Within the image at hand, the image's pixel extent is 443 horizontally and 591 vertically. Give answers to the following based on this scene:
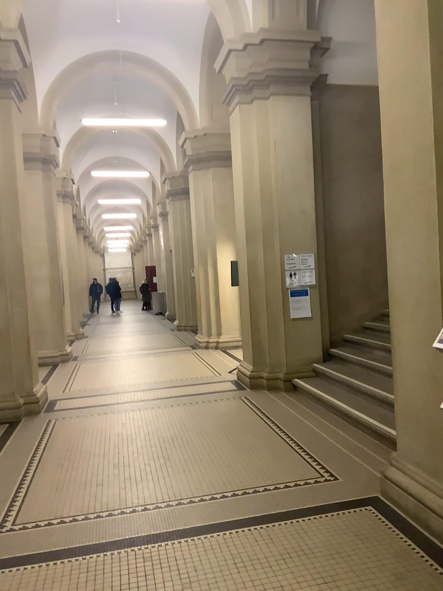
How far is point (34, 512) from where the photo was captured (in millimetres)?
3398

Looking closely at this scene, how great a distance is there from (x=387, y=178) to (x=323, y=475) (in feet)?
7.34

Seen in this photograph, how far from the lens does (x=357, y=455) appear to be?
408 cm

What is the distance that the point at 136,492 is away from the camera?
3646mm

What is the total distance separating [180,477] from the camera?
152 inches

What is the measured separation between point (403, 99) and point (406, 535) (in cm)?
258

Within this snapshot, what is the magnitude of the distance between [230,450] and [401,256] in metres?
2.34

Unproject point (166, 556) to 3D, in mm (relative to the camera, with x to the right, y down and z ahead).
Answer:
(-307, 1511, 2768)

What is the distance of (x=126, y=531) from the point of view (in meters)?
3.09

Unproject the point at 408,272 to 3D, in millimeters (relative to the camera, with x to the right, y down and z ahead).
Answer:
(1189, -105, 3098)

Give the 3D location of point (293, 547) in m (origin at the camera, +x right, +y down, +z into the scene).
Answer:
(0.41, 1.47, 2.80)

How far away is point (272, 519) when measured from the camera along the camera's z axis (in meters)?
3.12

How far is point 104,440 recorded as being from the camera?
15.7ft

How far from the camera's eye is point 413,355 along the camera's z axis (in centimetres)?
311

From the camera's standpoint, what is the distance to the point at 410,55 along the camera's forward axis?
286 cm

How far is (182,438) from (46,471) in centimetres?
127
